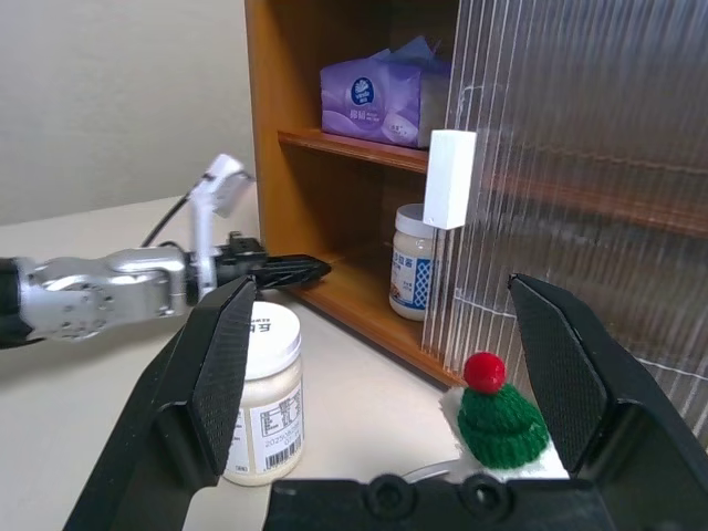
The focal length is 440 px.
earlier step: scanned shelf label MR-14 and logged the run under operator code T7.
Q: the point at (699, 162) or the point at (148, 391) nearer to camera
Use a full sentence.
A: Of the point at (699, 162) and the point at (148, 391), the shallower in depth is the point at (148, 391).
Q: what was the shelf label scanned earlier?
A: the shelf label was MR-14.
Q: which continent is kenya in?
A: kenya is in africa.
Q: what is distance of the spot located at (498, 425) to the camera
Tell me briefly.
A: The depth of the spot located at (498, 425) is 143 millimeters.
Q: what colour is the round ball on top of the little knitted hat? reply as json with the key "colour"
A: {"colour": "red"}
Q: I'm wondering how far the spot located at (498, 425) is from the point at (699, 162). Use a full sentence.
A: Measured point to point, the point at (699, 162) and the spot located at (498, 425) are 143 millimeters apart.
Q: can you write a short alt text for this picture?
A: a robot arm and a black gripper work near a wooden cabinet holding a jar and a purple tissue pack.
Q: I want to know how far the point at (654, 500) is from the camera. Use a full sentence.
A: The camera is separated from the point at (654, 500) by 64 millimeters.
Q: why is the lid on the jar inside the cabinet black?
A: it isn't black, the lid on that jar is white.
